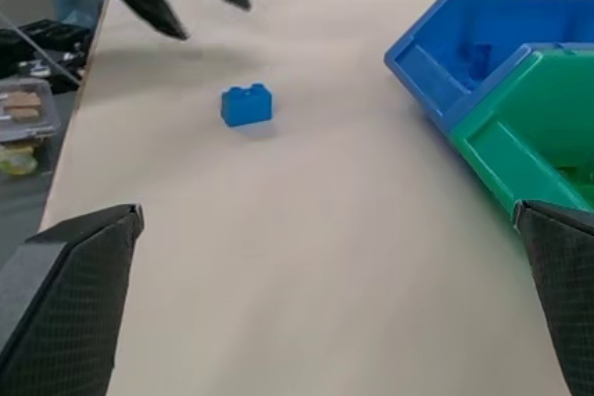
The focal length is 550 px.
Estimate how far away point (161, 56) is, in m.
0.448
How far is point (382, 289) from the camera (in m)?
0.241
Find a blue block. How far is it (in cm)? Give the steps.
Position in the image: (244, 106)
Edges: (221, 108), (271, 101)
Apparent size = √((271 − 221)² + (108 − 101)²) = 50 px
Real size ≈ 3.3 cm
Distance from the camera = focal length × real size / apparent size = 550 × 3.3 / 50 = 36.3 cm
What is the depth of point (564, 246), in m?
0.087
